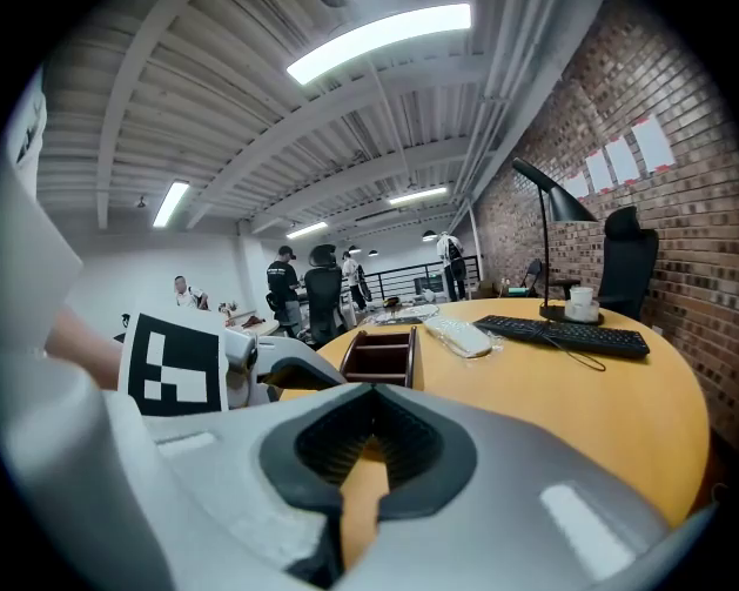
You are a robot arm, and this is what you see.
Question: Find the depth of the point at (221,259). Roughly is fine.
Answer: 3.4 m.

Question: I need to know which is nearer the camera, the point at (300,166) or the point at (411,341).
Answer: The point at (411,341).

Question: Which object has the greater depth, the point at (506,226) or the point at (318,257)?
Answer: The point at (506,226).

